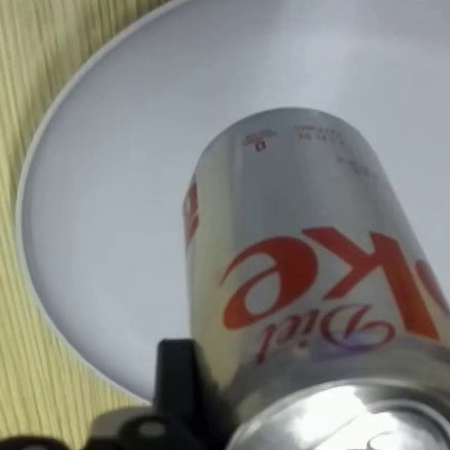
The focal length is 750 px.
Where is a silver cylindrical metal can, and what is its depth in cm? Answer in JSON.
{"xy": [327, 336], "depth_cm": 13.3}
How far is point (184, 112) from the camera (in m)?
0.300
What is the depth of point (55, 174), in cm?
31.6
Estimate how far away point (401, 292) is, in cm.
14.2
